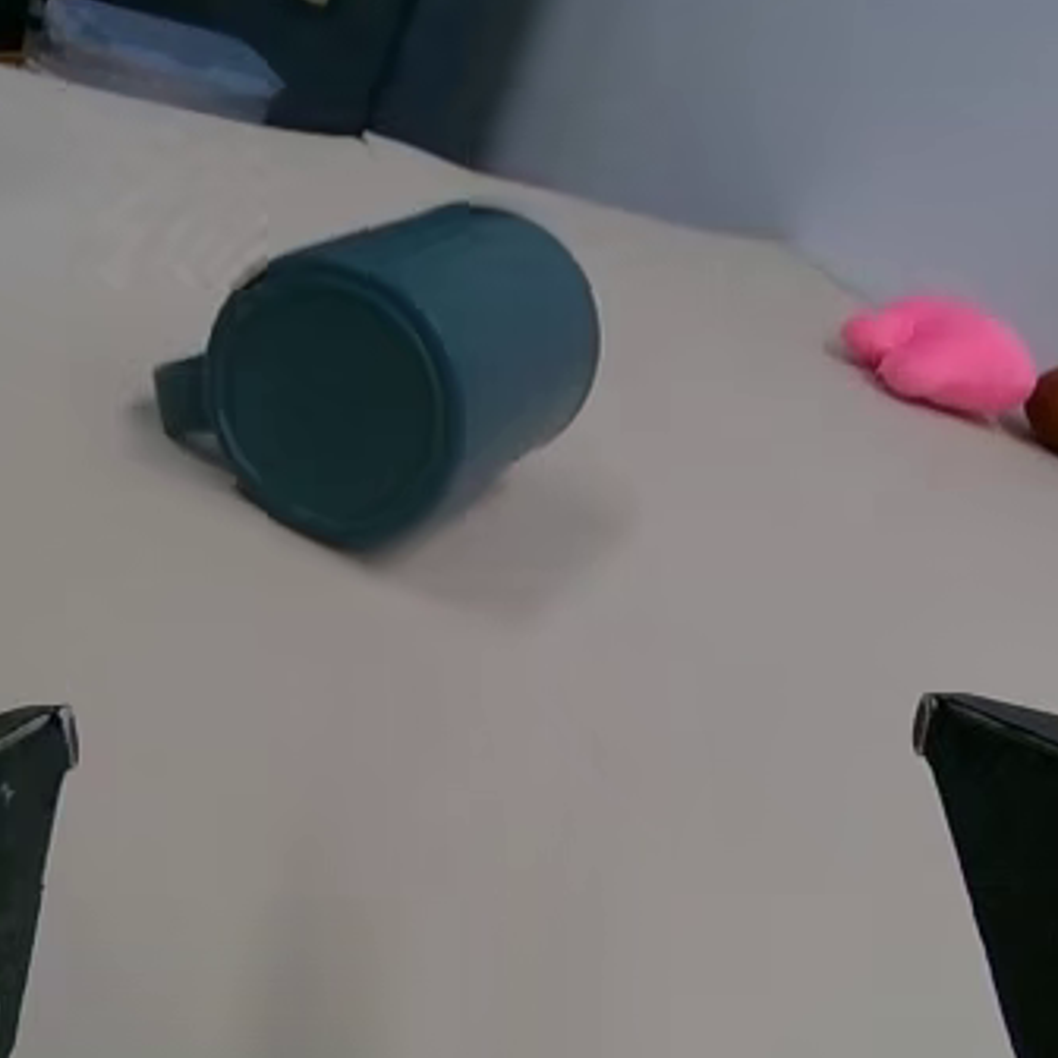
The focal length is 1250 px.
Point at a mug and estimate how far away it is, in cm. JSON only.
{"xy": [388, 366], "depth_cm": 29.7}
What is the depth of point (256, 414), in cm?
31.5
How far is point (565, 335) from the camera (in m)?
0.335
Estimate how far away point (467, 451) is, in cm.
30.3
